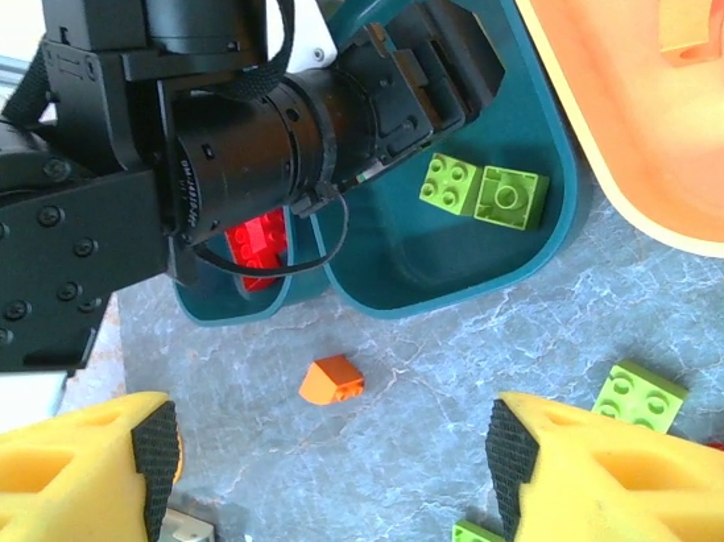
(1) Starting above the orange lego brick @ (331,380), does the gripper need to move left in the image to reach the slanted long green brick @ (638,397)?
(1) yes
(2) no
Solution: (2)
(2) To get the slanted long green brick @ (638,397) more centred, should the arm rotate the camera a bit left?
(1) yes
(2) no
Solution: (2)
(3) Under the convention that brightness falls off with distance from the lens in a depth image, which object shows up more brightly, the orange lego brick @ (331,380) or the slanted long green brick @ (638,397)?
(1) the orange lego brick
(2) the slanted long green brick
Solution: (2)
